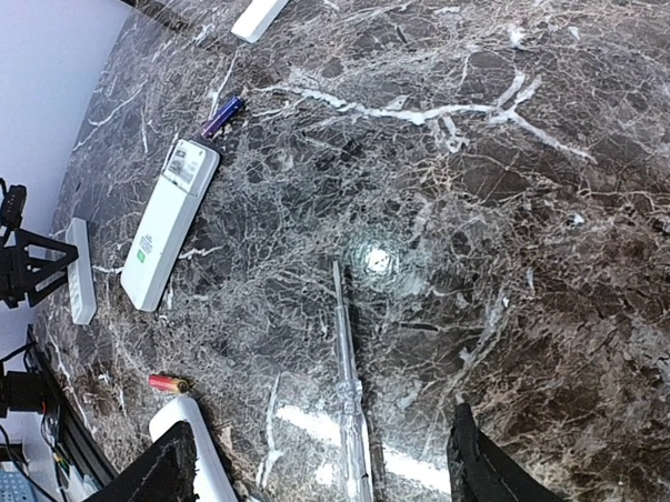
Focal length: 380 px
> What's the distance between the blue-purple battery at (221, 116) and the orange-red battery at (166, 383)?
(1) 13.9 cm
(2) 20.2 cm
(2)
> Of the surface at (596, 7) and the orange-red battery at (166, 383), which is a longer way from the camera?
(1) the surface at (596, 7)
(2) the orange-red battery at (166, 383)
(2)
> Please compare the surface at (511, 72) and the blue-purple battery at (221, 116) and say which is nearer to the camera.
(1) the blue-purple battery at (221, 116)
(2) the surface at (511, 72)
(2)
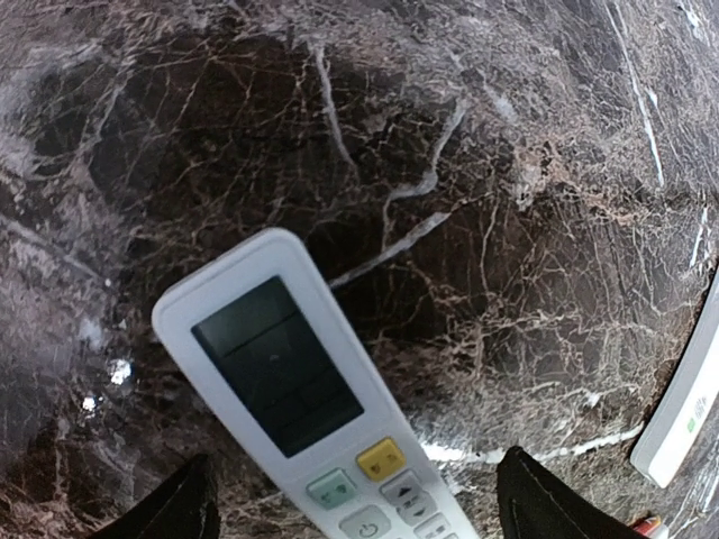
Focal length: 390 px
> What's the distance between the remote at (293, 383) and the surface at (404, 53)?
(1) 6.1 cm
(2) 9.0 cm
(2)
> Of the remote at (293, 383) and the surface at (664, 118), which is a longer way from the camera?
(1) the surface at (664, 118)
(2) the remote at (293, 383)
(1)
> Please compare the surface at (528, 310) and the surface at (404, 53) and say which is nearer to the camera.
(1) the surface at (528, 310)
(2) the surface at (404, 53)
(2)
